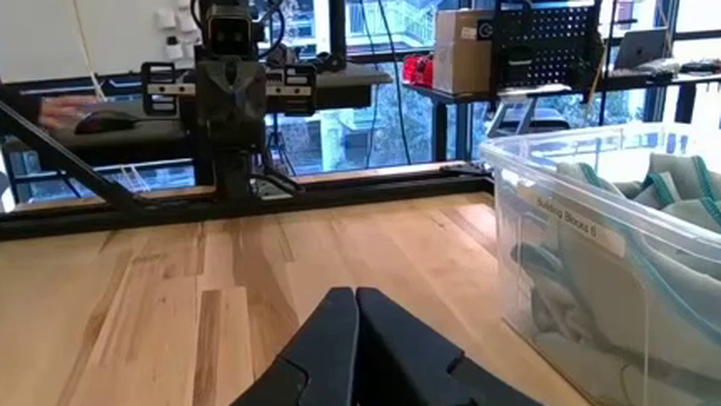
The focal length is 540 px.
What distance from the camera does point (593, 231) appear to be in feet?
1.078

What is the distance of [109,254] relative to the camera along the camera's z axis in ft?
2.077

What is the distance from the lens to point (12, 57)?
3018 millimetres

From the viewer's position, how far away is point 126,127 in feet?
3.605

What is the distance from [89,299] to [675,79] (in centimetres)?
294.2

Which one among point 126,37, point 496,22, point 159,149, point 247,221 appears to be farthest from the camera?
point 126,37

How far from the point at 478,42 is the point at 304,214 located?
6.569 feet

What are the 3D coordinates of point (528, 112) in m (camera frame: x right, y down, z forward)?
(0.917, -0.496, 3.103)

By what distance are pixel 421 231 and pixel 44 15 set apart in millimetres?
3201

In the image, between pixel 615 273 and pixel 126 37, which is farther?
pixel 126 37

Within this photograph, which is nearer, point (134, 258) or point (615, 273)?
point (615, 273)

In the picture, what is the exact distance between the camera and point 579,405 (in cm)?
36.9

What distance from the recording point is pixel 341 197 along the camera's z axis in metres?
0.789

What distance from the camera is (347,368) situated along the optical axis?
0.233 feet

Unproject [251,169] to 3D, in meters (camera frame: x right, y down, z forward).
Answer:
(-0.157, -0.048, 0.766)

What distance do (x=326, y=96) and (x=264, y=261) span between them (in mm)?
602

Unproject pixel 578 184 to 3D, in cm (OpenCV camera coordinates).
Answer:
(12.7, -1.1, 33.2)

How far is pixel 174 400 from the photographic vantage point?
37.3cm

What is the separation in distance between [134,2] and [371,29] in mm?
1515

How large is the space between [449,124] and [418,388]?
3.503 meters

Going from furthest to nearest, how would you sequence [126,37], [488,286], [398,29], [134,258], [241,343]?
1. [398,29]
2. [126,37]
3. [134,258]
4. [488,286]
5. [241,343]

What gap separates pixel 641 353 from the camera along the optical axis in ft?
1.040

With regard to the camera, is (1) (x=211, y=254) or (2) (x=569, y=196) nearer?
(2) (x=569, y=196)
